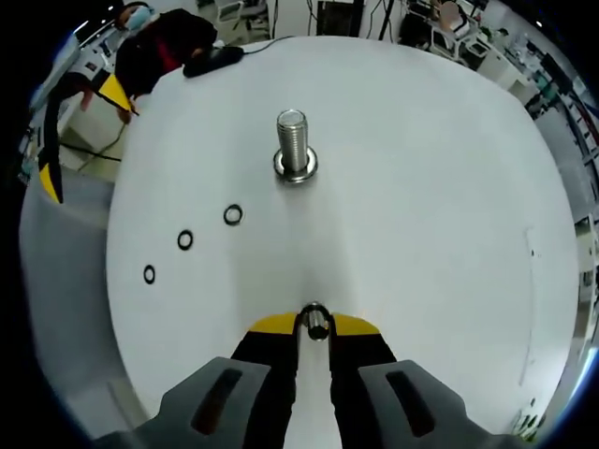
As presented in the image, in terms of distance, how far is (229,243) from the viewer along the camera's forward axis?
0.502 ft

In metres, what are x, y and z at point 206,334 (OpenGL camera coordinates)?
(-0.084, -0.088, -0.134)

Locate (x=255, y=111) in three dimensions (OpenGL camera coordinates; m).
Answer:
(-0.058, 0.131, -0.189)

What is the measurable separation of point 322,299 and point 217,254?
0.091 m

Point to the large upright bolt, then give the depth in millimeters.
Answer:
[292, 141], 116 millimeters

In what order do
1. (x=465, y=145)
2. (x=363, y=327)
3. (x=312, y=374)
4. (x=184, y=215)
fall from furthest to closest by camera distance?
(x=465, y=145)
(x=184, y=215)
(x=312, y=374)
(x=363, y=327)

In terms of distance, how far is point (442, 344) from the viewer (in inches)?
5.04

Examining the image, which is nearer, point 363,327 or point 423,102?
point 363,327

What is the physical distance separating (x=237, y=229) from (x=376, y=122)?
0.592ft

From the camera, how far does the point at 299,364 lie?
0.129 m

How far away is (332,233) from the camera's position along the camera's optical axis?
155 mm

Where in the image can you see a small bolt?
[316,320]

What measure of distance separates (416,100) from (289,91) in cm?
17.1

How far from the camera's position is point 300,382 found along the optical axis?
125mm

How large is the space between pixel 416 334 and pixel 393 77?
33.1cm

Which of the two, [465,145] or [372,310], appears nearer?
[372,310]

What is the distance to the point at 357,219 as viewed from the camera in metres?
0.158

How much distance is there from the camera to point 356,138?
0.585ft

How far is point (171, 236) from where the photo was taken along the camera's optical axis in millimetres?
155
